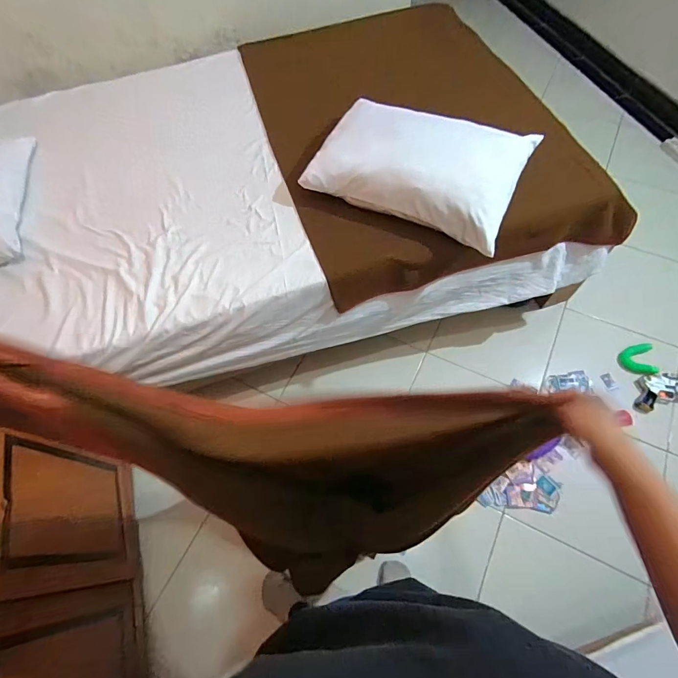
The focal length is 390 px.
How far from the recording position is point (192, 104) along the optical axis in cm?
136.0

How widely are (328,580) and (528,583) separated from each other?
1.804 ft

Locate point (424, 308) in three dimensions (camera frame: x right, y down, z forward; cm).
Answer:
(25.7, -9.2, 116.3)

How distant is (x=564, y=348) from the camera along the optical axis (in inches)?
54.81

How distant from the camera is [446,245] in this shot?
3.376 ft

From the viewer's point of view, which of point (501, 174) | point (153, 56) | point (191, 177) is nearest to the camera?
point (501, 174)

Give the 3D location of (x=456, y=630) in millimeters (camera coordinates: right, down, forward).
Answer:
(87, 215, 285)

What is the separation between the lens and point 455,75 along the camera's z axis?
4.442 feet

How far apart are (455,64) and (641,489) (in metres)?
1.482

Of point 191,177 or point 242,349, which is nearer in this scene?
point 242,349

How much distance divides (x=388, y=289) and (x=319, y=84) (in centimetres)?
96.1

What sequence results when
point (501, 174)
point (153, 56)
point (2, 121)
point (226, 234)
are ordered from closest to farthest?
point (501, 174), point (226, 234), point (2, 121), point (153, 56)

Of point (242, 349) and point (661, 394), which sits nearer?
point (242, 349)

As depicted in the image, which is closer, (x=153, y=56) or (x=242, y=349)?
(x=242, y=349)

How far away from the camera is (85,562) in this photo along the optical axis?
0.925 m

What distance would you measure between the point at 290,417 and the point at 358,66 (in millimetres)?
1480

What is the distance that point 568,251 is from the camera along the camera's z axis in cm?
114.4

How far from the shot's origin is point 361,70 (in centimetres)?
144.7

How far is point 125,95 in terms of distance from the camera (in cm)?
142.4

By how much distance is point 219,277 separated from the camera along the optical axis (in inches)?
38.95

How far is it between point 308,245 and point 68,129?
100.4 cm

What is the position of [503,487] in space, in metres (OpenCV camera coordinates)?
(0.499, 0.450, 1.171)

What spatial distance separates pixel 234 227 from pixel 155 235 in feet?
0.709
